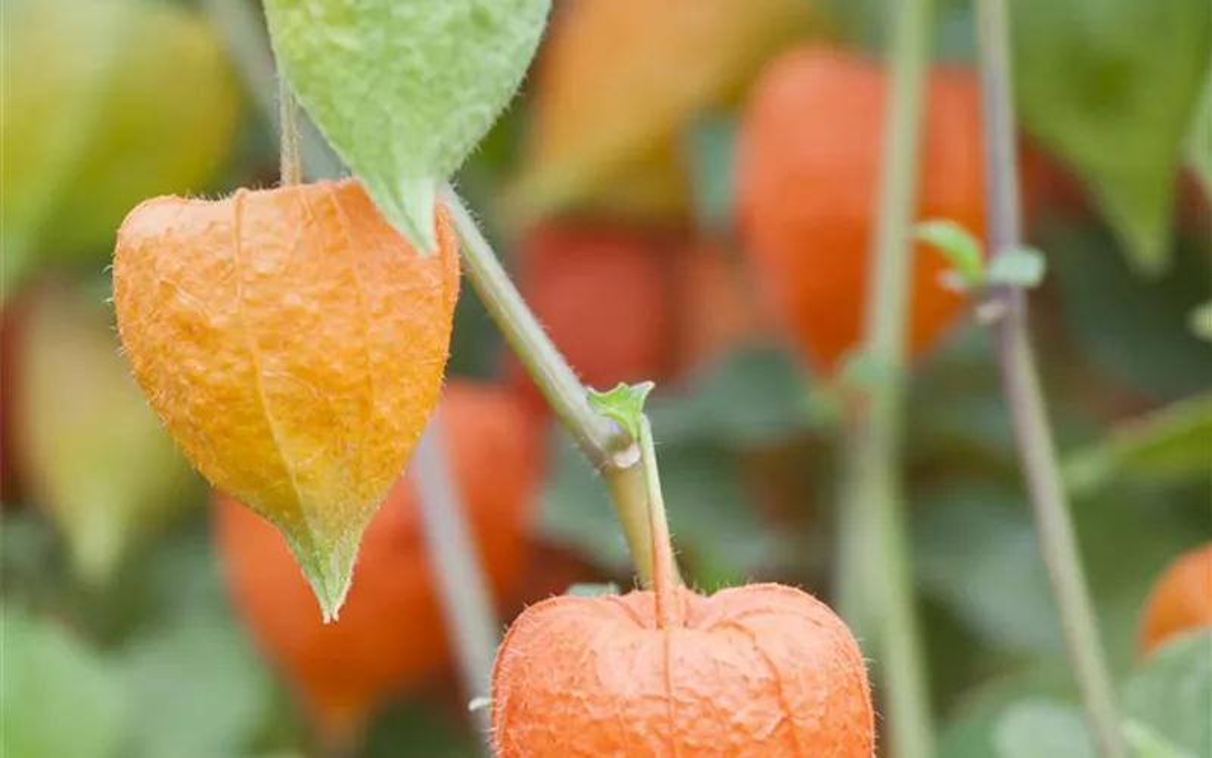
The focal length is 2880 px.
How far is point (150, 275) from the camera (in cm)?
35.2
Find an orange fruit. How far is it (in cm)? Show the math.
Position in the image: (290, 352)
Opposite edges: (223, 200), (347, 585)
Size in pixels = sqrt((347 - 223)^2 + (585 - 200)^2) = 404 px
Actual size: about 4.9 cm
Depth = focal length * actual size / size in pixels = 2880 * 4.9 / 404 = 34.9 cm
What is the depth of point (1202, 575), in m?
0.497
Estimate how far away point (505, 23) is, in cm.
34.3
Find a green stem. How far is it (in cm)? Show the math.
Position in the image: (561, 387)
Opposite edges: (443, 193), (652, 581)
Size in pixels = sqrt((652 - 443)^2 + (581 - 193)^2) = 441 px
Actual size: about 5.8 cm
Depth = focal length * actual size / size in pixels = 2880 * 5.8 / 441 = 37.9 cm
